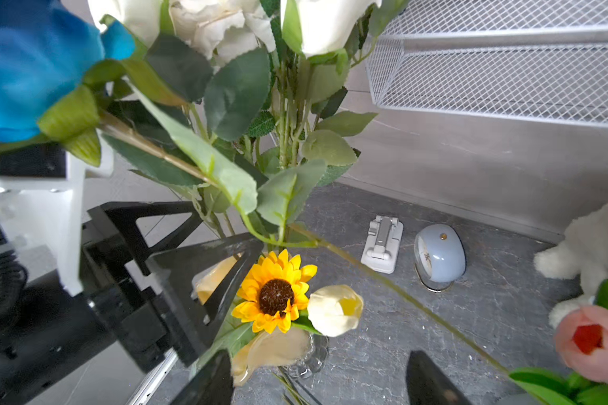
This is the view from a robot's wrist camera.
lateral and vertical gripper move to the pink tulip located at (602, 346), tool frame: right 13.4 centimetres and down 2.5 centimetres
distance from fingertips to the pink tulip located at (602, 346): 13.9 centimetres
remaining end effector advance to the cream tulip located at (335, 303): 7.6 centimetres
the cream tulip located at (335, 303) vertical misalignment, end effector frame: down 5.0 centimetres
